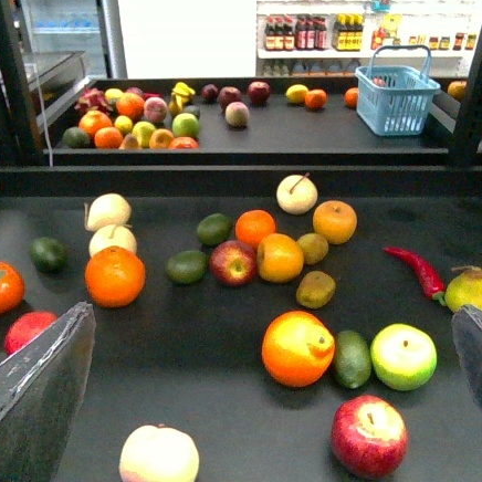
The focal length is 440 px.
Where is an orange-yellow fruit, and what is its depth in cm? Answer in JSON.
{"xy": [297, 347], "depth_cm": 55.3}
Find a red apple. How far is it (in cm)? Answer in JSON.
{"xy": [368, 436], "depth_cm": 46.5}
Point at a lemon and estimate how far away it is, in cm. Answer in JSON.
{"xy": [296, 94], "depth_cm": 168.5}
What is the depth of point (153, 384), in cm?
59.6
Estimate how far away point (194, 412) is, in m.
0.56
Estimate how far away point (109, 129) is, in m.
1.27
